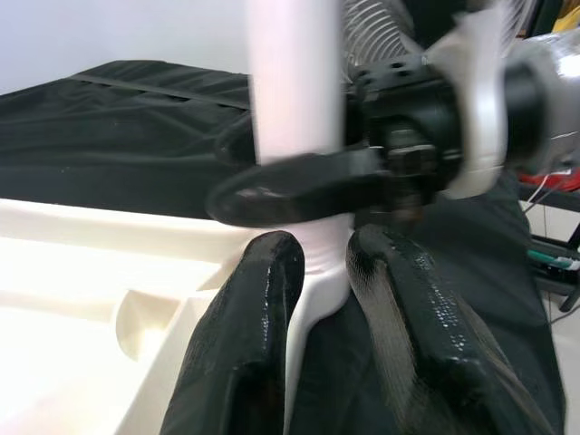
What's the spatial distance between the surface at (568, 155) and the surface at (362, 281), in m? 0.121
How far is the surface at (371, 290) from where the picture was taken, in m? 0.081
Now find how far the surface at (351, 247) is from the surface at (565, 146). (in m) 0.111
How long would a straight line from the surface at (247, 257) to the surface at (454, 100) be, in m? 0.106
